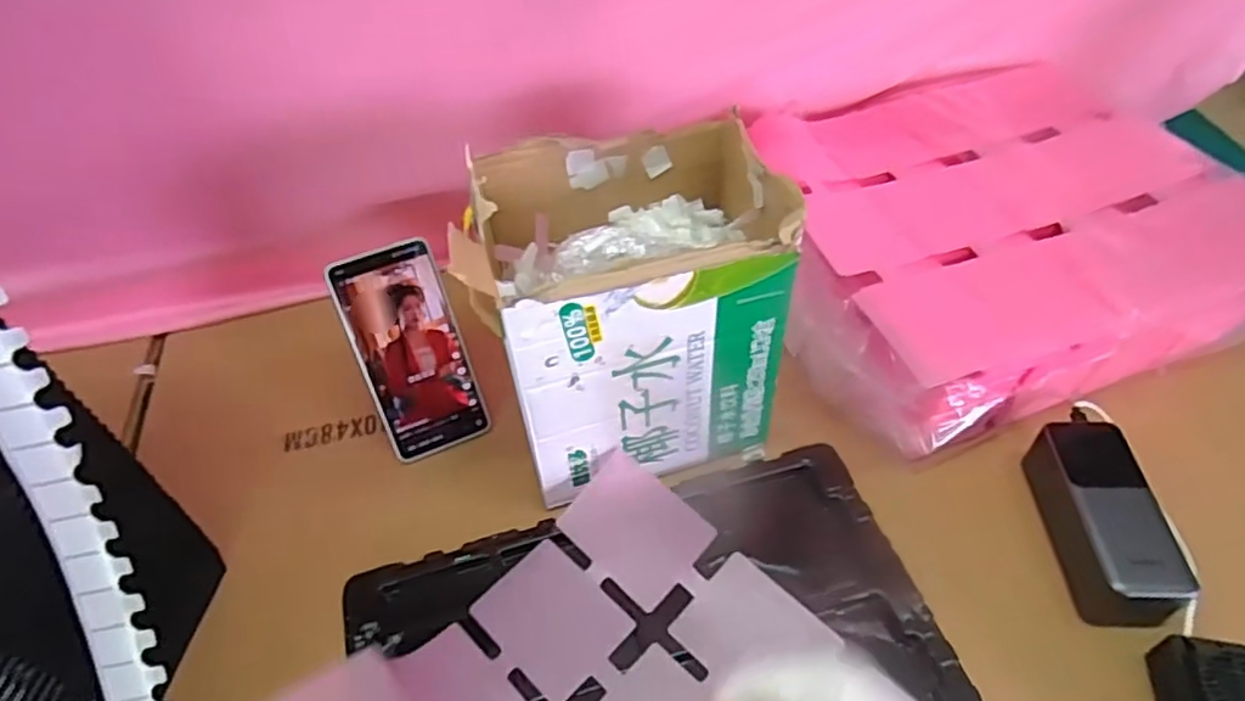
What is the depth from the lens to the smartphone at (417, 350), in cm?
56.3
